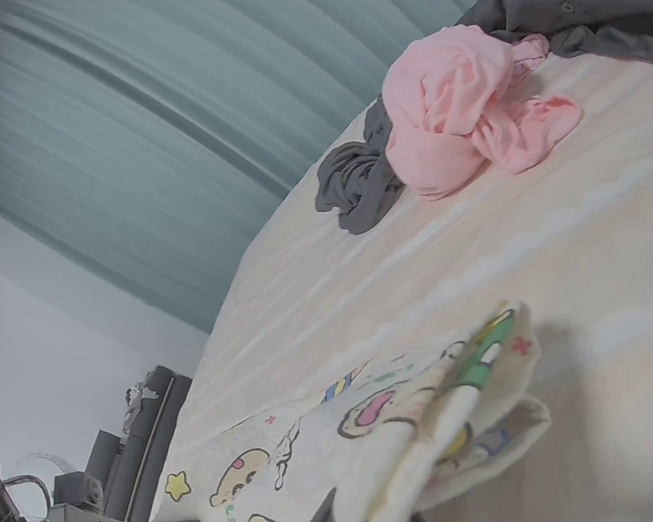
- Depth reading at point column 166, row 418, in metres? Number only.
= 1.88
- Where along the depth axis is point column 261, row 352, counting from the camera, in metres? Number only.
= 0.44
- Could you tell me how far apart point column 388, row 184 and point column 155, row 141 really are, in metres? Number only.
= 1.71
- What's the camera depth reading for point column 196, row 80, in metres? Number only.
= 1.37
- Estimate the camera's range to point column 155, row 141. Give it in metres. Number only.
= 1.57
- So how far away from us is point column 103, row 259 in this picture, in metres? Number only.
= 2.11
- Depth to point column 388, row 184, please. Give it in metres. Number only.
= 0.35
- What's the z-distance of point column 355, row 194 from the camera, in metres? Number only.
= 0.37
